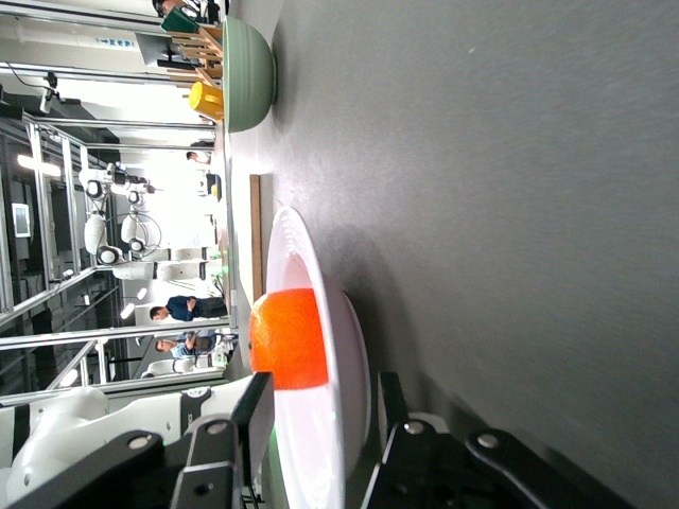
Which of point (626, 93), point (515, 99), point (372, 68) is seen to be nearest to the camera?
point (626, 93)

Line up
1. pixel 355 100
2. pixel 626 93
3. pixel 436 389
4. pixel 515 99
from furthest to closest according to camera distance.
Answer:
pixel 355 100 > pixel 436 389 > pixel 515 99 > pixel 626 93

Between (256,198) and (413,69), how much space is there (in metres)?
0.54

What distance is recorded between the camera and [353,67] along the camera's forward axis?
234 mm

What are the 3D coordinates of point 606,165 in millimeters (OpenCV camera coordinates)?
(58, -20, 89)

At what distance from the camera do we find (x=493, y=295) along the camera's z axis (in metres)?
0.13

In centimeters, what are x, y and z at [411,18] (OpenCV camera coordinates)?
(2.8, -9.9, 16.9)

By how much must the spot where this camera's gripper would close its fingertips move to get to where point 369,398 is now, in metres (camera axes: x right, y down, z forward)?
(0.025, 0.016, 0.054)

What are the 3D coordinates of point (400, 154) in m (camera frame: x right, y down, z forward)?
(0.026, -0.045, 0.183)

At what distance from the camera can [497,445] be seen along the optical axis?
10.5 cm

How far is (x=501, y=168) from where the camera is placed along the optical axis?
0.12 metres

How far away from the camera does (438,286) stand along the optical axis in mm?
157

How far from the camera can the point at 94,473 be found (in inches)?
3.90

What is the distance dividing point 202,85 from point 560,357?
0.98 metres

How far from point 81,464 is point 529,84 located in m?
0.15

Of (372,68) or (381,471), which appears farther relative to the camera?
(372,68)

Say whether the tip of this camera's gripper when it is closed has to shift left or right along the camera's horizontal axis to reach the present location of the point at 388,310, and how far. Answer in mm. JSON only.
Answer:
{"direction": "right", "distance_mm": 33}

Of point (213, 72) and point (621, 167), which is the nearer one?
point (621, 167)

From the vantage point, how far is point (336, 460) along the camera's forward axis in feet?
0.54

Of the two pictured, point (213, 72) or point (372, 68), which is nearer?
point (372, 68)

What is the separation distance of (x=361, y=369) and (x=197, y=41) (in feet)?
3.43

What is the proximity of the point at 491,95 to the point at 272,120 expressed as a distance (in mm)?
434

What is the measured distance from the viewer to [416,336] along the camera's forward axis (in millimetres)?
175

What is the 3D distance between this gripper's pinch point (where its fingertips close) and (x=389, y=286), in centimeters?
6.6

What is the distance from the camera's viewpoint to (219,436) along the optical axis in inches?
4.53

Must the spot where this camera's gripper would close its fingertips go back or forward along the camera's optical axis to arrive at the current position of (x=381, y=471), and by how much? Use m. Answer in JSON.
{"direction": "back", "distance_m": 0.071}

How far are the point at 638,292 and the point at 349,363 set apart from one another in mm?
136
